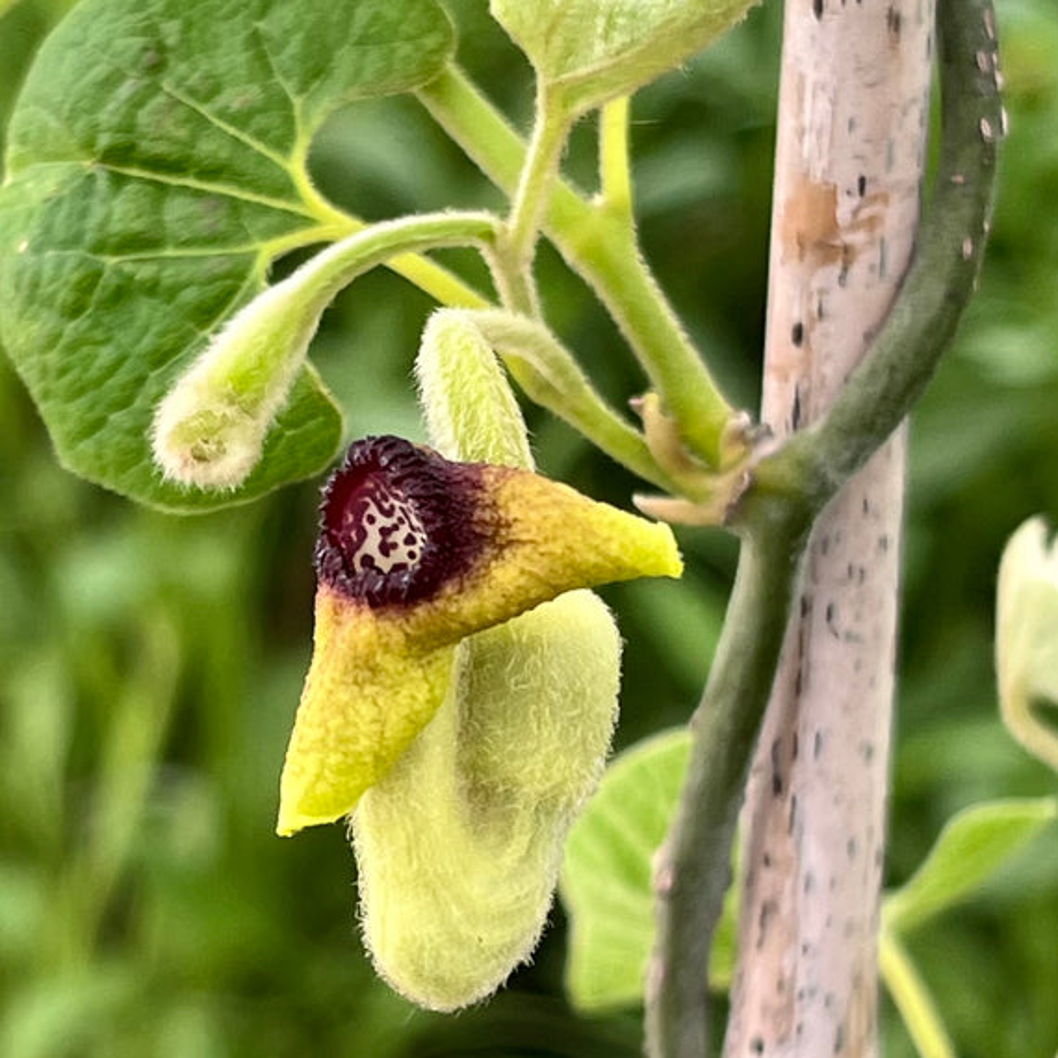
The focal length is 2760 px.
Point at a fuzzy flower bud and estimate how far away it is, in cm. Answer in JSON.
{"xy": [236, 388], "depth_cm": 15.6}
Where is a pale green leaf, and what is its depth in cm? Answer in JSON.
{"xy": [188, 180], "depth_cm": 17.7}
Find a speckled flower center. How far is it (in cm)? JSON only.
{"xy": [398, 522], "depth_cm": 15.3}
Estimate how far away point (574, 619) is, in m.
0.161
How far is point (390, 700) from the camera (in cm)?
15.3
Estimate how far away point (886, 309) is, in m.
0.175
